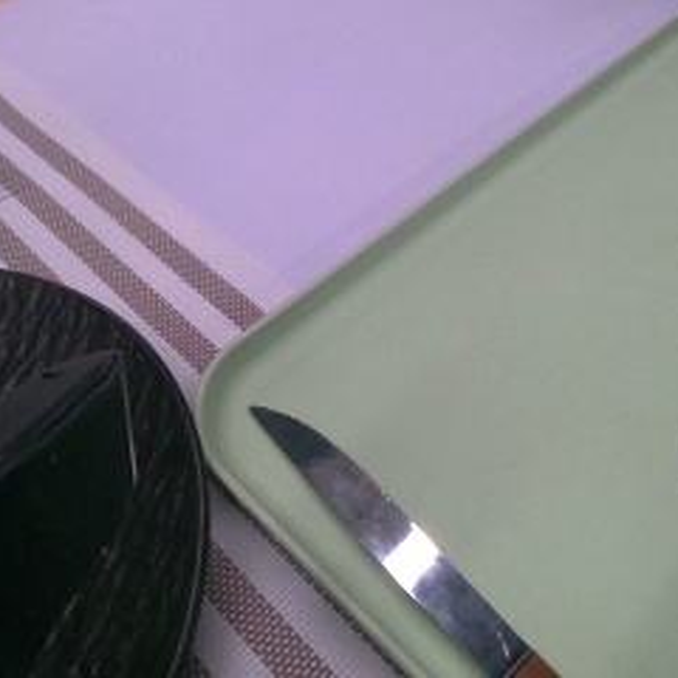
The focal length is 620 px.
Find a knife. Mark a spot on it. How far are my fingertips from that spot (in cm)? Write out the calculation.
Where the fingertips would meet: pixel (400, 379), depth: about 11.4 cm
Knife: pixel (385, 532), depth: about 17.9 cm
Forward = object depth - fingertip depth = 17.9 - 11.4 = 6.5 cm
Right of the fingertips: about 0.1 cm
Down from the fingertips: about 4.9 cm
Total distance = sqrt(forward^2 + right^2 + down^2) = sqrt(6.5^2 + 0.1^2 + 4.9^2) = 8.1 cm
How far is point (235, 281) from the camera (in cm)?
24.1
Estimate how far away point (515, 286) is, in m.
0.237
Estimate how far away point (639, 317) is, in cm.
22.9
